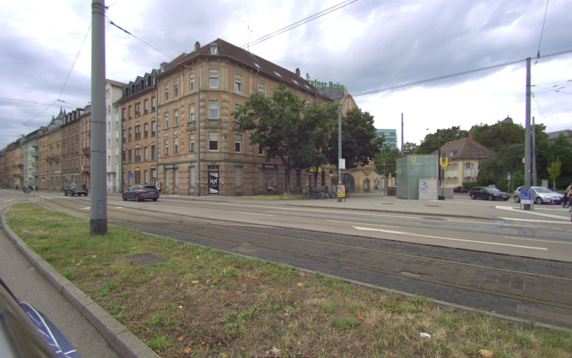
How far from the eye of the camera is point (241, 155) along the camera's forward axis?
3549cm

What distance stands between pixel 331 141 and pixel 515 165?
39.9m

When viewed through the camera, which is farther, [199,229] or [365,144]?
[365,144]

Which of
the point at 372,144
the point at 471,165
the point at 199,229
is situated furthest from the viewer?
the point at 471,165

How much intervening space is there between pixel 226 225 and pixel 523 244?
8687 mm

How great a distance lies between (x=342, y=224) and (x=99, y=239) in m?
7.92

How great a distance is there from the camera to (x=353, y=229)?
9.89 meters

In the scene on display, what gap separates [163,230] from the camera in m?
9.87

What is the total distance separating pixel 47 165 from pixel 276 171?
7198 cm

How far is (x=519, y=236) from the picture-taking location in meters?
8.71

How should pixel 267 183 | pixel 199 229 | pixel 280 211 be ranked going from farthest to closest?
pixel 267 183, pixel 280 211, pixel 199 229

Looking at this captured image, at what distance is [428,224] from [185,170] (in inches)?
1176

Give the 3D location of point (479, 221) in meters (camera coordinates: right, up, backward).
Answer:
(8.62, -1.82, -12.95)

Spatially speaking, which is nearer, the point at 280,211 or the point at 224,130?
the point at 280,211

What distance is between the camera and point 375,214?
51.2ft

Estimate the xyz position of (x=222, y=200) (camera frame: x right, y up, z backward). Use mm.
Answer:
(-5788, -2098, -28998)

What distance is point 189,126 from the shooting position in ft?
115

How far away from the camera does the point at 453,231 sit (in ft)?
32.0

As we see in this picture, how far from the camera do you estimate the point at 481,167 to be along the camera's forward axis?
60.7m

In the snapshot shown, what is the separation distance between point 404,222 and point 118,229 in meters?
10.3

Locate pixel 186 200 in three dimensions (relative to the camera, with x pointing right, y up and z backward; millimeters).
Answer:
(-9647, -2168, -30021)

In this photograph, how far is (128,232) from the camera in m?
8.74

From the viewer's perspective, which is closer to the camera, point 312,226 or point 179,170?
point 312,226
